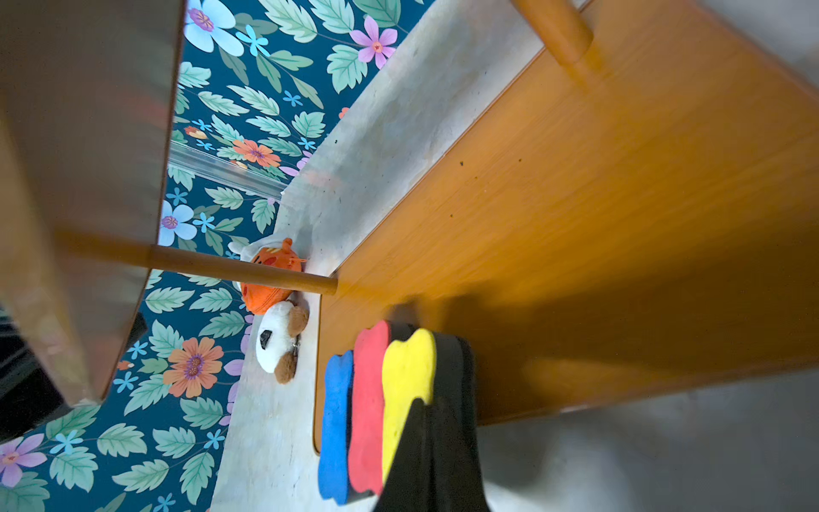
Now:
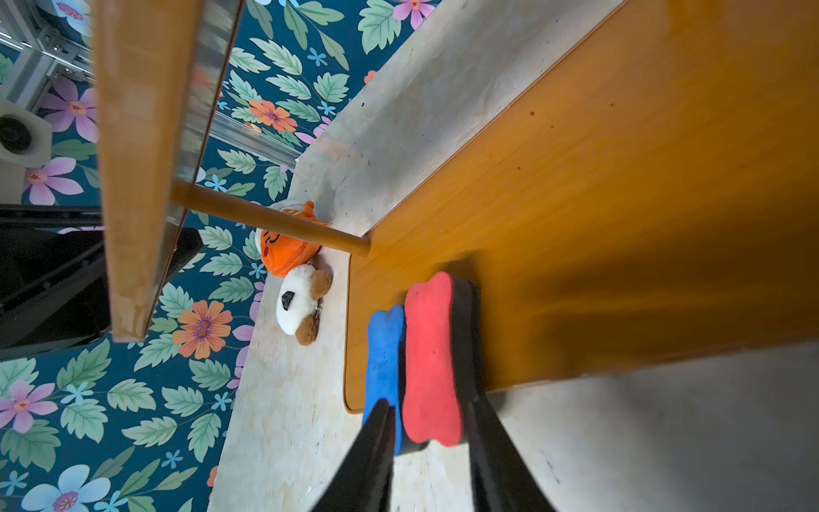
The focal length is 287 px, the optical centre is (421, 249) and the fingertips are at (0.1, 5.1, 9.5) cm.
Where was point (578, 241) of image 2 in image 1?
[495, 291]
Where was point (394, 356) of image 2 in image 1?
[344, 402]
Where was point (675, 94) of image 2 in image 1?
[567, 153]
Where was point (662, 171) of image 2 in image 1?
[557, 227]
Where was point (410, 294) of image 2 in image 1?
[358, 341]
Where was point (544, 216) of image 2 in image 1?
[469, 265]
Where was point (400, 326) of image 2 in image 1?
[350, 373]
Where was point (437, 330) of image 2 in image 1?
[376, 379]
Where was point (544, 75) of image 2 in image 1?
[472, 125]
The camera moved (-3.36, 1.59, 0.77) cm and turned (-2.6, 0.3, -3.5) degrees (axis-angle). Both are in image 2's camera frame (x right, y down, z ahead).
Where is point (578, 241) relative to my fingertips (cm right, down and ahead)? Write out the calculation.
In image 1: (495, 291)
Lens distortion: small
With the camera's turn undone = (495, 291) rotated by (2.6, -0.3, 3.5) degrees = (491, 282)
Parallax in x = 491 − 578 = -87 px
Pixels from centre = 491 − 421 = 70 px
Depth = (focal length × move right − pixels from centre × move ahead) / parallax = (287 × (-3.36) − 70 × 0.77) / (-87) = (-964.32 − 53.9) / (-87) = -1018.22 / (-87) = 11.7 cm
Right of the camera = (x − centre x) × depth / focal length = (578 − 421) × 11.7 / 287 = 6.4 cm
Down from the camera = (y − centre y) × depth / focal length = (241 − 249) × 11.7 / 287 = -0.3 cm
From the fingertips = (right, down, depth) − fingertips = (6.4, -0.3, 11.7) − (0.1, 5.1, 9.5) = (6.3, -5.4, 2.2) cm
Would the fingertips close on that exact spot? no
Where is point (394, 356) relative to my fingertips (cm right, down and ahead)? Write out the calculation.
In image 1: (344, 402)
Lens distortion: small
With the camera's turn undone = (344, 402) rotated by (2.6, -0.3, 3.5) degrees = (336, 381)
Parallax in x = 336 − 394 = -58 px
Pixels from centre = 336 − 421 = -85 px
Depth = (focal length × move right − pixels from centre × move ahead) / parallax = (287 × (-3.36) − (-85) × 0.77) / (-58) = (-964.32 − (-65.45)) / (-58) = -898.87 / (-58) = 15.5 cm
Right of the camera ≈ -1.5 cm
Down from the camera ≈ 5.4 cm
From the fingertips = (right, down, depth) − fingertips = (-1.5, 5.4, 15.5) − (0.1, 5.1, 9.5) = (-1.6, 0.3, 6.0) cm
Would the fingertips close on that exact spot? no
